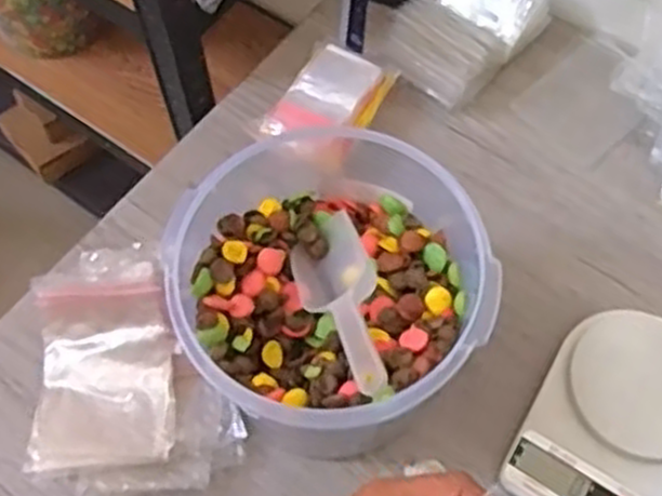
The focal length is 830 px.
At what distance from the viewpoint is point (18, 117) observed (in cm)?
146.1

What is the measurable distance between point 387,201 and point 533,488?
0.242m

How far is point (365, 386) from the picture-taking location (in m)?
0.538

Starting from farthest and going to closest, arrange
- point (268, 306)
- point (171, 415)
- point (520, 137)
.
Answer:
point (520, 137) → point (171, 415) → point (268, 306)

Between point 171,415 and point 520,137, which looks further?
point 520,137

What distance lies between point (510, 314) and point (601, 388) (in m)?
0.112

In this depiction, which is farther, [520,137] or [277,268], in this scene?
[520,137]

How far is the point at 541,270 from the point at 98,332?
1.252 ft

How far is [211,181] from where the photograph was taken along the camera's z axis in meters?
0.580

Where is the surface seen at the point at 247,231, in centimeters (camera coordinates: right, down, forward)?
(-6.2, -1.3, 61.9)

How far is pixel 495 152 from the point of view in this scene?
31.86 inches

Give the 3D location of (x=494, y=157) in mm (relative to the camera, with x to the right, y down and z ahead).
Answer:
(161, -90, 809)

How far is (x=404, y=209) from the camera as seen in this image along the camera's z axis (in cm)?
64.0

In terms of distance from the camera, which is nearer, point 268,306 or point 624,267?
point 268,306

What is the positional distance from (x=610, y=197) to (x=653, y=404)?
20.8 cm

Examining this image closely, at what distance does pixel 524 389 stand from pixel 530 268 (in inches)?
4.29

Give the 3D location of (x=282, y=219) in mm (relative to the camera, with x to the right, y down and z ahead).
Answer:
(-36, -22, 634)

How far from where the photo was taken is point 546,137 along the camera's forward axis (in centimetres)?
80.4

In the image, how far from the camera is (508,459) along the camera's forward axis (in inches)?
26.00

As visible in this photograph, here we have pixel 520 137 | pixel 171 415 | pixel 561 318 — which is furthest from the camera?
pixel 520 137

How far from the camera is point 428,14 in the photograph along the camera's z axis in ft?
2.564

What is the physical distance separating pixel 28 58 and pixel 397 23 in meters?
0.641

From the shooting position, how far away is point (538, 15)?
81.3 cm
